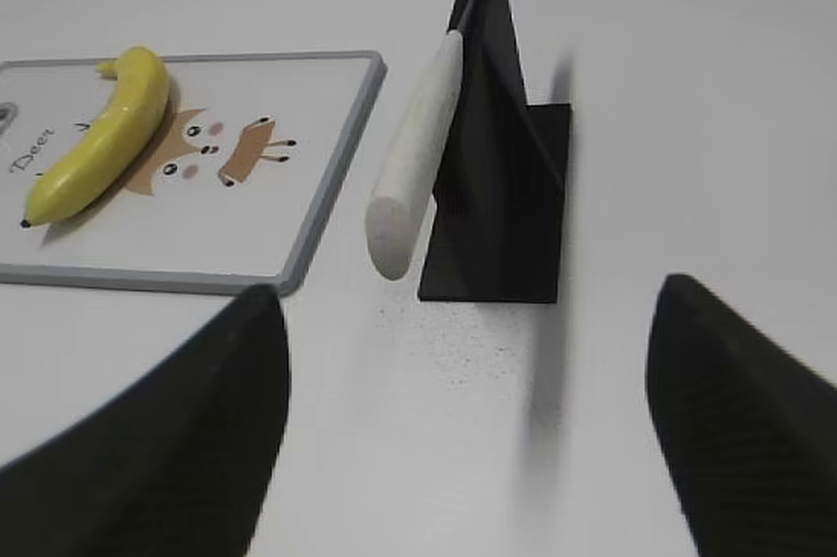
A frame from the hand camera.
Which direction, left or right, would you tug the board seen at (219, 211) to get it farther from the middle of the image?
Left
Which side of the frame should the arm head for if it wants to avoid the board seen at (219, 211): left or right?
Right
